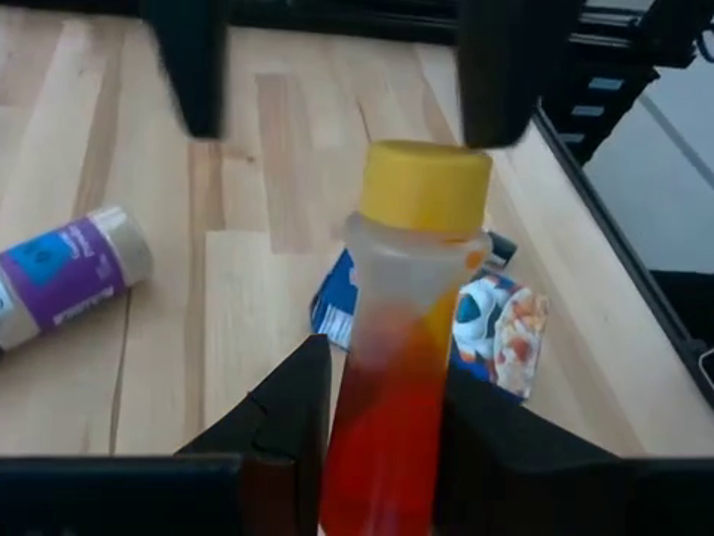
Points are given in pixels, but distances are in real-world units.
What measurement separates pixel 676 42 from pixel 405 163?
2.401ft

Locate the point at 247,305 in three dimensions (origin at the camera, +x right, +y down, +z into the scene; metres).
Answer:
(-0.068, 0.023, 0.294)

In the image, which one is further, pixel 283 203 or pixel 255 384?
pixel 283 203

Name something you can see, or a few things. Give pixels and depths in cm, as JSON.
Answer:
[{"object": "dark-capped jar", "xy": [27, 283], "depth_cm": 22.3}, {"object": "tabletop", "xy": [20, 164], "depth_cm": 32.0}, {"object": "small bottle", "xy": [402, 343], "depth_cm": 6.4}, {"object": "blue box", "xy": [493, 304], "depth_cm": 28.3}]

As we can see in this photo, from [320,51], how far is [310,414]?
1.611 feet

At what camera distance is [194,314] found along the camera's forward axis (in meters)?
0.28

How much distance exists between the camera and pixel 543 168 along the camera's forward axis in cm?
45.3

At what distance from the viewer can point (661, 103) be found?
2443 mm

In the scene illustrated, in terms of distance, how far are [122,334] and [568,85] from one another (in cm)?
60.8

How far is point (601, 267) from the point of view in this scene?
38.7 cm

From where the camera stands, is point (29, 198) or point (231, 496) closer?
point (231, 496)

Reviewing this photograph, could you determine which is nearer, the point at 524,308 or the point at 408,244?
the point at 408,244

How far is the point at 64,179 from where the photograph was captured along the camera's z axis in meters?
0.32

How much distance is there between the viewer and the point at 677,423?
0.31 meters

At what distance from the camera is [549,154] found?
47.0cm

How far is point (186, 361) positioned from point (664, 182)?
228.8 cm

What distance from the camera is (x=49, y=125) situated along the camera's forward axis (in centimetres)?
34.9

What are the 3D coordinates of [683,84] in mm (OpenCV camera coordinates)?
(1679, -949, 2615)
